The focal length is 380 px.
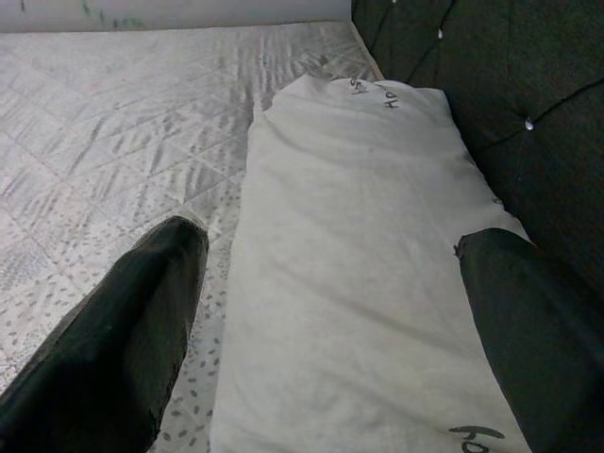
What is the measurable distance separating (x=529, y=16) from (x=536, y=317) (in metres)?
0.47

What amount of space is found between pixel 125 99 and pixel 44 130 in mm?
180

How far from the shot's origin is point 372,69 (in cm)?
95.4

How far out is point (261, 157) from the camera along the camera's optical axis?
0.50 metres

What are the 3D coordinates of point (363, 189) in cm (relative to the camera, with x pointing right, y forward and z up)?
(6.0, 38.8, 3.6)

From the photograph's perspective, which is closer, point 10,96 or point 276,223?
point 276,223

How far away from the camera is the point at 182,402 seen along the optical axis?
401 mm

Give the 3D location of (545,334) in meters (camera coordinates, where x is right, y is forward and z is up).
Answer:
(0.043, 0.069, -0.020)

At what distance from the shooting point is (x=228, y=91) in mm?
892

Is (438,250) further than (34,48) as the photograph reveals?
No

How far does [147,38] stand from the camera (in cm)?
112.9

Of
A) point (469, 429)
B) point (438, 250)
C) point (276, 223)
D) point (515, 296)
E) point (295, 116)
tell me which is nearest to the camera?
point (515, 296)

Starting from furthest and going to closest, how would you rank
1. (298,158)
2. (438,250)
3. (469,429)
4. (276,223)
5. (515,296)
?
(298,158) > (276,223) > (438,250) > (469,429) > (515,296)

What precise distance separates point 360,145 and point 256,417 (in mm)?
300

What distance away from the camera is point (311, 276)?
0.33m

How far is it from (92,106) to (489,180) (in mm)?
815

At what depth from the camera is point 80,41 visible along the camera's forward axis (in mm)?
1117

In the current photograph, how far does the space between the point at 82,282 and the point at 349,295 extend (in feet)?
1.26

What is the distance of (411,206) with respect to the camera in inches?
14.44

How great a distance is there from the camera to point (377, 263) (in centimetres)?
32.6

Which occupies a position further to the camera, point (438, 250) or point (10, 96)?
point (10, 96)

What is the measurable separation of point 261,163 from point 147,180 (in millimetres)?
279

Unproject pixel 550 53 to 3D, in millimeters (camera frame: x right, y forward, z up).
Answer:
(253, 394, 177)
